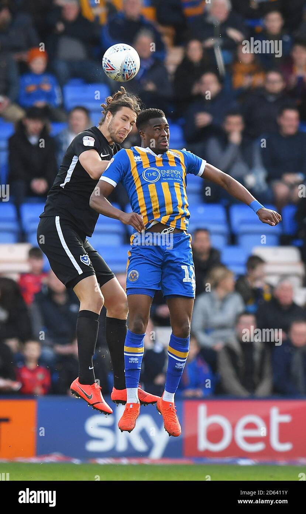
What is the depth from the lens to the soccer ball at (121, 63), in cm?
661.7
